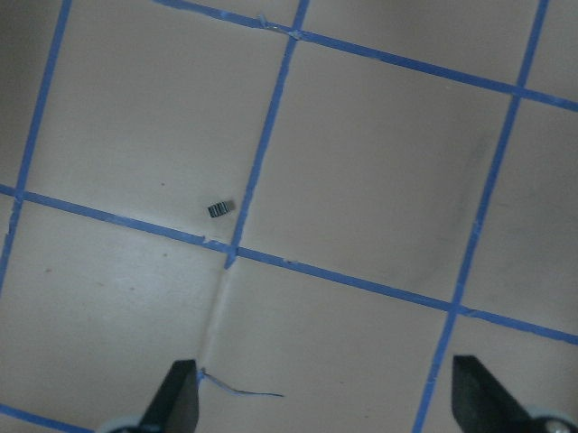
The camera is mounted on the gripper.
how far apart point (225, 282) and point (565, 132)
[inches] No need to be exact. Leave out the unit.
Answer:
16
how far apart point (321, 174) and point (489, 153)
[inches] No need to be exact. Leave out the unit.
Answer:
7
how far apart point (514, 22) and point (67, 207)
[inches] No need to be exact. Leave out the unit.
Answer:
20
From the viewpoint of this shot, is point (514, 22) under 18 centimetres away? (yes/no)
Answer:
no
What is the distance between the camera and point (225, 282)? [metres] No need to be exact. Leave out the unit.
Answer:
0.45
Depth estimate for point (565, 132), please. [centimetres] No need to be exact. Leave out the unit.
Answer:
44
